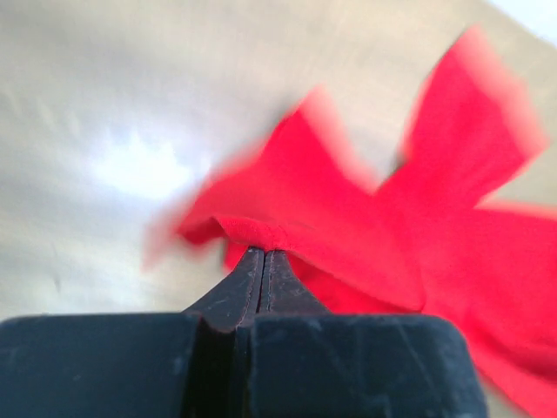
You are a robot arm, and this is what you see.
What's the distance from my viewpoint to the cloth at (349, 219)?
=> About 33cm.
Estimate how far from the lens pixel (459, 292) is.
=> About 36cm.
Find the distance between pixel (394, 191) and the camera.
=> About 35cm.
Is the camera closer to pixel (416, 388) than to pixel (200, 106)?
=> Yes.
Depth estimate for pixel (4, 215), please.
=> About 26cm.
